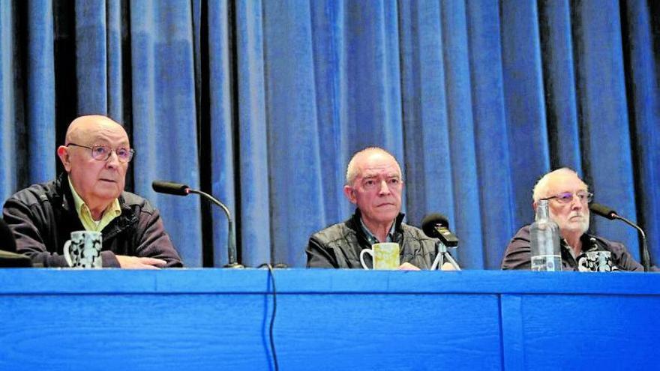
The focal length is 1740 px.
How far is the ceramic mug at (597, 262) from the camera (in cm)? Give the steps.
Opposite edges: (577, 260), (612, 260)
Actual size parallel to the image plane ≈ 9.9 cm
Size in pixels = 612 - 577 = 35 px
Depth = focal length × actual size / size in pixels = 1740 × 9.9 / 35 = 492.2 cm
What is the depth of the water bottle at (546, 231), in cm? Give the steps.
Opposite edges: (544, 200), (546, 271)
Actual size parallel to the image plane ≈ 19.7 cm
Size in pixels = √((546 - 544)² + (271 - 200)²) = 71 px
Depth = focal length × actual size / size in pixels = 1740 × 19.7 / 71 = 482.8 cm
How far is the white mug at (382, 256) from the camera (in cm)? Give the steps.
Opposite edges: (359, 256), (399, 256)
Actual size parallel to the image plane ≈ 10.2 cm
Size in pixels = 399 - 359 = 40 px
Depth = focal length × actual size / size in pixels = 1740 × 10.2 / 40 = 443.7 cm
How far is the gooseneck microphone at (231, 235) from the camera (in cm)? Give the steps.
Opposite edges: (163, 181), (243, 268)
Actual size parallel to the image plane ≈ 29.9 cm
Size in pixels = √((243 - 163)² + (268 - 181)²) = 118 px
Depth = focal length × actual size / size in pixels = 1740 × 29.9 / 118 = 440.9 cm
